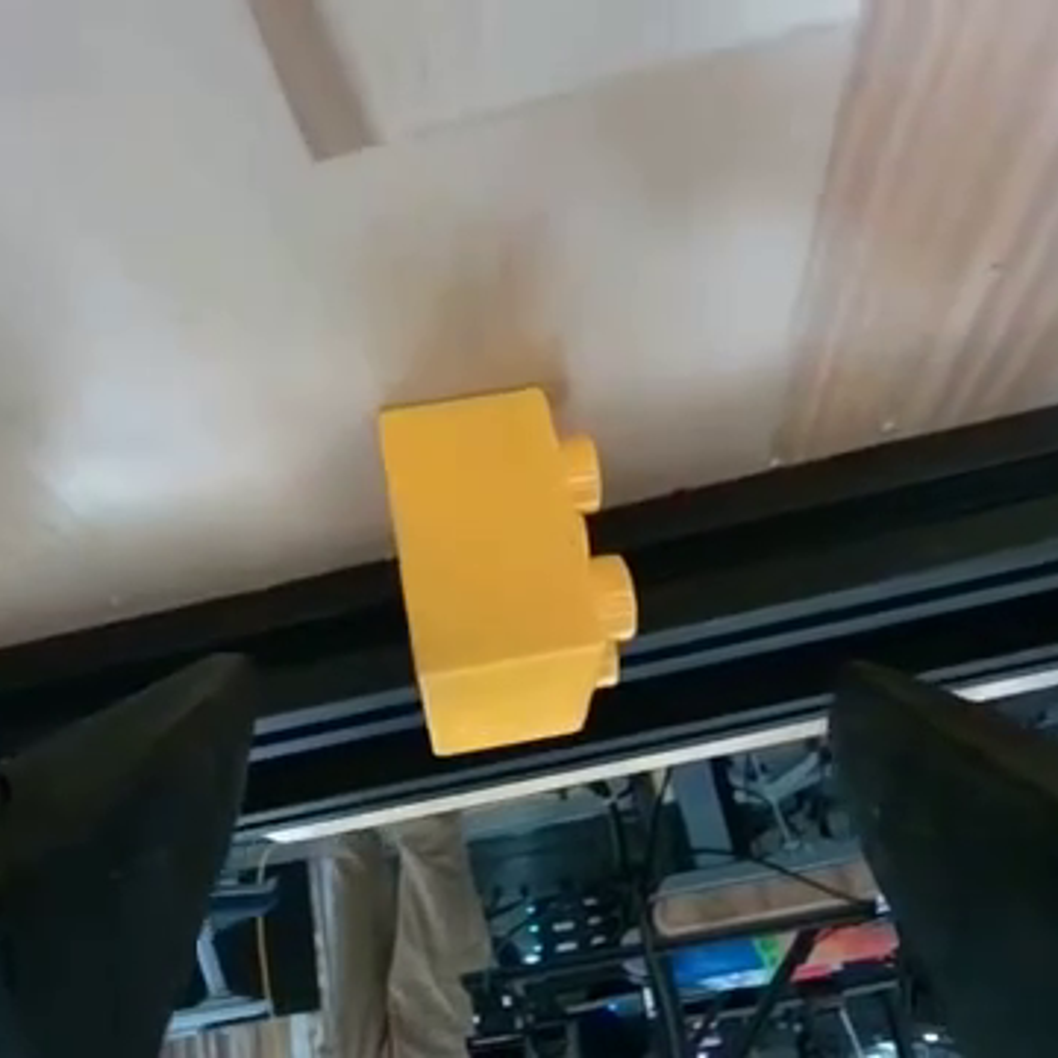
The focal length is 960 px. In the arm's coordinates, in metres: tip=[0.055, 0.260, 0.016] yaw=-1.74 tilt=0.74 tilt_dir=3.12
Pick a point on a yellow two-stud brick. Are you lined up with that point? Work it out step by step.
Yellow two-stud brick: at (504, 574)
Going straight down, the gripper lands at: (548, 695)
Error right in the picture: about -0.004 m
Error up in the picture: about 0.013 m
Picture right, in the arm's axes = (cos(yaw), sin(yaw)) = (cos(-1.74), sin(-1.74)) = (-0.168, -0.986)
Picture up, in the arm's axes = (-sin(yaw), cos(yaw)) = (0.986, -0.168)
Move = error right * picture right + error up * picture up = -0.004 * (-0.168, -0.986) + 0.013 * (0.986, -0.168) = (0.013, 0.002) m
Target = tip + move = (0.055, 0.260) + (0.013, 0.002) = (0.068, 0.262) m
Distance to move = sqrt(0.013^2 + 0.002^2) = 0.013 m
Lined up (within 0.02 m)? 0.013 < 0.02, so yes
